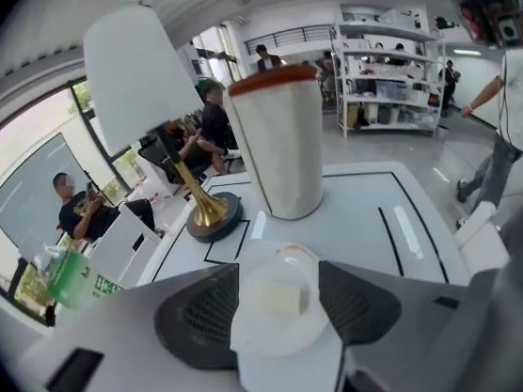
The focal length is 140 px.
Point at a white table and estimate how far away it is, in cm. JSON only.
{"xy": [377, 209], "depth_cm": 23.6}
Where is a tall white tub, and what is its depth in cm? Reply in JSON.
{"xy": [279, 143], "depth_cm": 17.2}
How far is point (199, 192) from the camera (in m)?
0.254
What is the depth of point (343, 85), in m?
1.729
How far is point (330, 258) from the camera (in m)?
0.198
